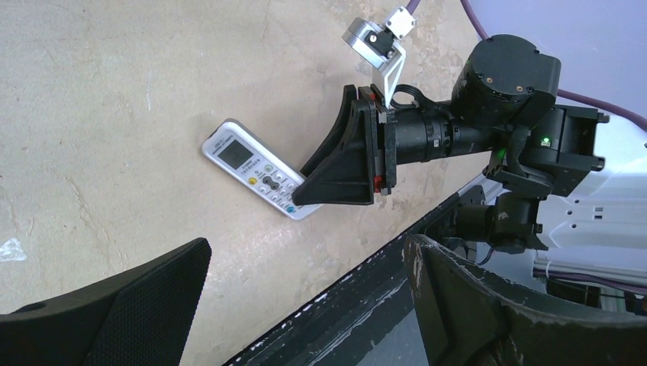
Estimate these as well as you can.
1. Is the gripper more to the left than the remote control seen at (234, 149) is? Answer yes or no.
No
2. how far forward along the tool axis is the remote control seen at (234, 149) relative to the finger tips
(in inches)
Only counting the approach direction, the remote control seen at (234, 149) is forward of the fingertip plane by 6 inches.
